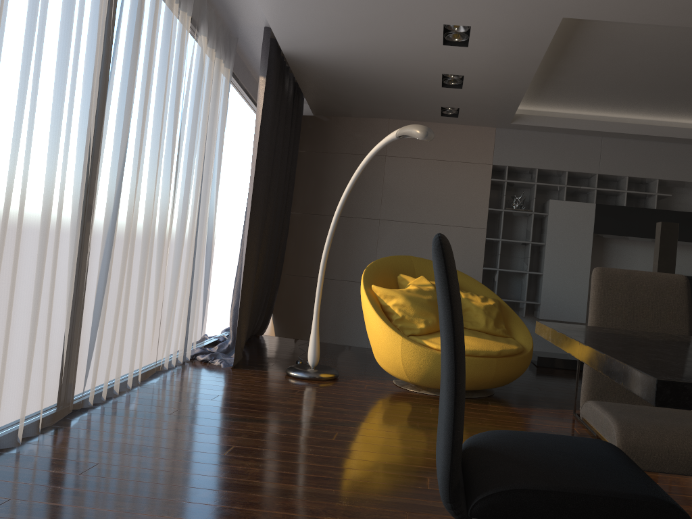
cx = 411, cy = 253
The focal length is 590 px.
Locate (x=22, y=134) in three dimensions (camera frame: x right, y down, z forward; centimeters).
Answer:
(-151, -47, 232)

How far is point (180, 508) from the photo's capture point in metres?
2.02

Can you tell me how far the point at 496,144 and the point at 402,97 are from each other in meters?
1.30

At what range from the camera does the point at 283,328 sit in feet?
21.7

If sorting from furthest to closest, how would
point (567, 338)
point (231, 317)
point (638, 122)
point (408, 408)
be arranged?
point (638, 122) > point (231, 317) > point (408, 408) > point (567, 338)

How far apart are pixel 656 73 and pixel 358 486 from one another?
4.15 meters

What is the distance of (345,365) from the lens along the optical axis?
17.0 ft

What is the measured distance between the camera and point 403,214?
21.1ft

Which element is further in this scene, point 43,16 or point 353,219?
point 353,219

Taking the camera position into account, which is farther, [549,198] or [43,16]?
[549,198]

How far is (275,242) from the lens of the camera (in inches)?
231

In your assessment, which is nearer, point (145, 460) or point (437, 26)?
point (145, 460)

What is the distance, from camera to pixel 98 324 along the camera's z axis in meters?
3.02

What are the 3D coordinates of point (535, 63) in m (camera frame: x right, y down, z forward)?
(0.93, -1.41, 4.43)

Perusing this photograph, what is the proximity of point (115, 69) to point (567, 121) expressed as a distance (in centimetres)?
444

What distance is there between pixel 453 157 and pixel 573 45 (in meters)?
2.14

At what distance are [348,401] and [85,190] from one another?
6.50 feet

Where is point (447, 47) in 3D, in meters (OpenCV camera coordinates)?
(0.26, -1.48, 4.28)

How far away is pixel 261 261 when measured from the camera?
549cm

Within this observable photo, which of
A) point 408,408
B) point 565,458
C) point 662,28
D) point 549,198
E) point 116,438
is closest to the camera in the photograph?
point 565,458

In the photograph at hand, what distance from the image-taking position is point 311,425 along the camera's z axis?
3.19 m

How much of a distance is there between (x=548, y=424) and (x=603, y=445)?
2329 mm

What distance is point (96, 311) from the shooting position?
3.01 m
